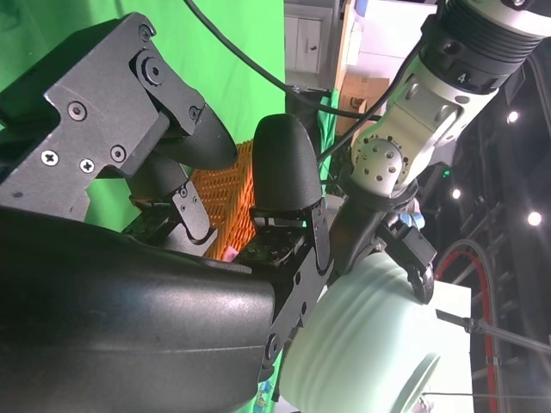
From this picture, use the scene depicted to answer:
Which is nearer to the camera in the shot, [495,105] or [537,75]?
[537,75]

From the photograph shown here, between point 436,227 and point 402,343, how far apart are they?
216.10 inches

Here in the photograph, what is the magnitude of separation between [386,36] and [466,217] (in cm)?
373.6

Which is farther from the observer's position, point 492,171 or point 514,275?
point 492,171

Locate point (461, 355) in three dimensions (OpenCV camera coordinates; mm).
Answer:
(980, 813, 1788)

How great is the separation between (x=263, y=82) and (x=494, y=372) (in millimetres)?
3911

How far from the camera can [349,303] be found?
29.3cm

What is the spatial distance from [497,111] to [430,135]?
5.277 m

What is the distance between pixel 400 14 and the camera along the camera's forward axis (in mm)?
2142

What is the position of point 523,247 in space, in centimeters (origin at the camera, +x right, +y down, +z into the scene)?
(253.0, 43.3, 342.5)

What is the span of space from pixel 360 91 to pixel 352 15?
52.1cm

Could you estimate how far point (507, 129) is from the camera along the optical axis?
4.156 meters

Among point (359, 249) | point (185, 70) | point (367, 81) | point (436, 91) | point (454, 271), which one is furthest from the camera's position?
point (454, 271)

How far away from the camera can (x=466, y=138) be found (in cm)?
489.6

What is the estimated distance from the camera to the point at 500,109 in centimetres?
440.9

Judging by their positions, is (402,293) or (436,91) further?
(402,293)

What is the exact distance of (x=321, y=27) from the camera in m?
2.044

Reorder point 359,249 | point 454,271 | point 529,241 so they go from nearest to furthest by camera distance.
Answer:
point 359,249, point 529,241, point 454,271

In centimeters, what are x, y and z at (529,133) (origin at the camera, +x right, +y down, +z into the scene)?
(278.4, -80.4, 368.9)

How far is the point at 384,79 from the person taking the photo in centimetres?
238.0

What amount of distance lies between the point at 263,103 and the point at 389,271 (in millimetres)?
497

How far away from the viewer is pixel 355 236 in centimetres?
28.6

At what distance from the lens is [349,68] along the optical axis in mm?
2448
